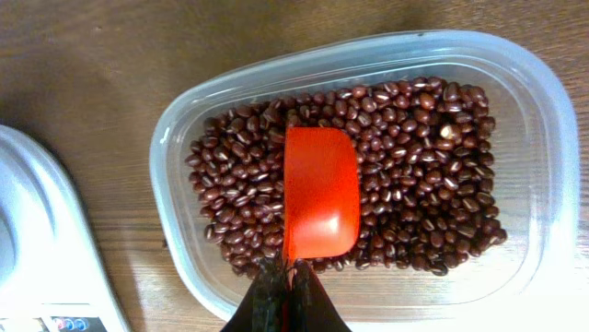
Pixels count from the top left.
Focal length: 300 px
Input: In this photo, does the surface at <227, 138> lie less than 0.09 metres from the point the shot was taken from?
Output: no
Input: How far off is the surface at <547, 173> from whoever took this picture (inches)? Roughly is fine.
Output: I'd say 4 inches.
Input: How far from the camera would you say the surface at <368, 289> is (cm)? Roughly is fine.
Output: I'd say 20 centimetres.
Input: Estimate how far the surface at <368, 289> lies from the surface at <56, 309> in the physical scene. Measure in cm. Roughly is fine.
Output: The distance is about 27 centimetres.
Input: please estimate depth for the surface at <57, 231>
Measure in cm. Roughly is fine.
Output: 23 centimetres.
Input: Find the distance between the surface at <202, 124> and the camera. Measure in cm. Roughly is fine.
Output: 14 centimetres from the camera.
